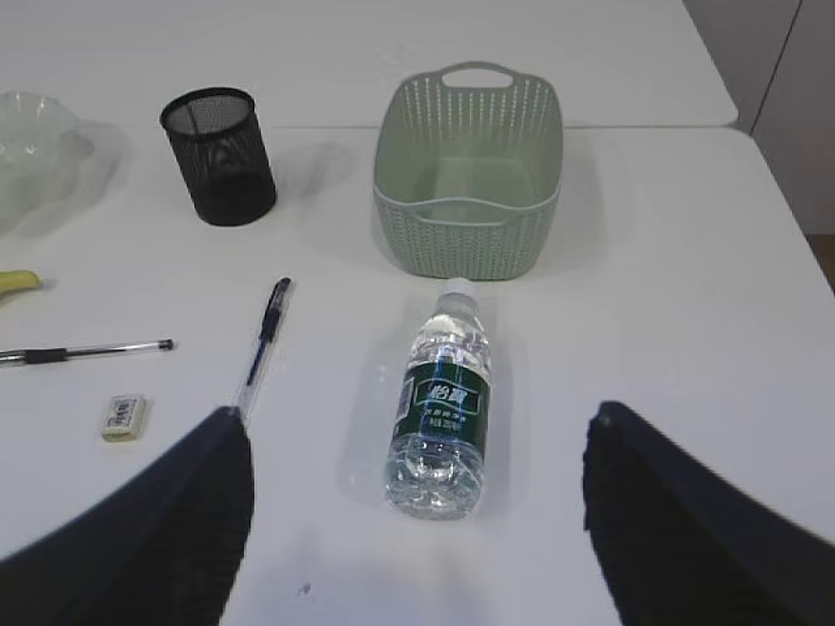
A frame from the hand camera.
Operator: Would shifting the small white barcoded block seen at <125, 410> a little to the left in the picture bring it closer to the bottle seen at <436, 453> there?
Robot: No.
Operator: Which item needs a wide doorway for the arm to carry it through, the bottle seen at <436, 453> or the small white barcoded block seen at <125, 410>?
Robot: The bottle.
